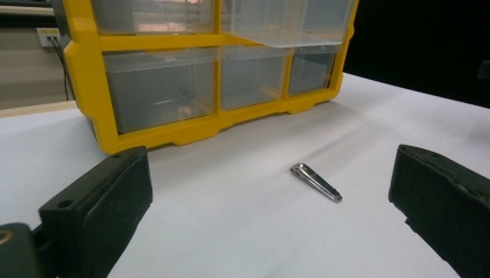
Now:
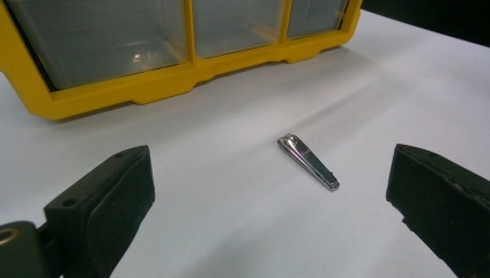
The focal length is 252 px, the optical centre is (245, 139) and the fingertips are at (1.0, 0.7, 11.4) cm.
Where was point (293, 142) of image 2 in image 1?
[303, 168]
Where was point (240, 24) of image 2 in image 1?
[250, 86]
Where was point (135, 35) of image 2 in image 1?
[169, 95]
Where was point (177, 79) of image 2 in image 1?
[205, 126]
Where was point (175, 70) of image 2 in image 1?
[204, 119]
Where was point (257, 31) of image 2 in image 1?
[263, 90]
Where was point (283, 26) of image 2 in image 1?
[285, 85]
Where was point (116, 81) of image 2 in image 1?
[160, 128]
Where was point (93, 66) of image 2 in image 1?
[143, 117]
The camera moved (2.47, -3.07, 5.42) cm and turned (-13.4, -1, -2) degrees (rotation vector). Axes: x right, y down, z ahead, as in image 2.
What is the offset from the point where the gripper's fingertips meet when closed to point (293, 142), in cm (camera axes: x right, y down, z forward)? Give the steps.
Match in image 1: (303, 168)
Lens distortion: small
With the camera's turn undone = (303, 168) rotated by (13.4, 1, 2) degrees = (308, 111)
Disparity in y = 111 − 142 = -31 px
Pixels from centre = 111 − 139 = -28 px
Depth = (focal length × move down − pixels from centre × move ahead) / disparity = (252 × (-3.07) − (-28) × 5.42) / (-31) = (-773.64 − (-151.76)) / (-31) = -621.88 / (-31) = 20.1 cm
Right of the camera = (x − centre x) × depth / focal length = (293 − 245) × 20.1 / 252 = 3.8 cm
Down from the camera = (y − centre y) × depth / focal length = (142 − 139) × 20.1 / 252 = 0.2 cm
From the fingertips = (right, down, depth) − fingertips = (3.8, 0.2, 20.1) − (1.0, 0.7, 11.4) = (2.8, -0.5, 8.7) cm
Would closing now pinch that exact spot? no
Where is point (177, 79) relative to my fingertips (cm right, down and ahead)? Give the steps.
Match in image 1: (205, 126)
Lens distortion: small
With the camera's turn undone = (205, 126) rotated by (13.4, 1, 2) degrees = (210, 64)
Disparity in x = 210 − 177 = 33 px
Pixels from centre = 210 − 245 = -35 px
Depth = (focal length × move right − pixels from centre × move ahead) / disparity = (252 × 2.47 − (-35) × 5.42) / 33 = (622.44 − (-189.7)) / 33 = 812.14 / 33 = 24.6 cm
Right of the camera = (x − centre x) × depth / focal length = (177 − 245) × 24.6 / 252 = -6.6 cm
Down from the camera = (y − centre y) × depth / focal length = (79 − 139) × 24.6 / 252 = -5.9 cm
From the fingertips = (right, down, depth) − fingertips = (-6.6, -5.9, 24.6) − (1.0, 0.7, 11.4) = (-7.6, -6.6, 13.2) cm
Would closing now pinch that exact spot? no
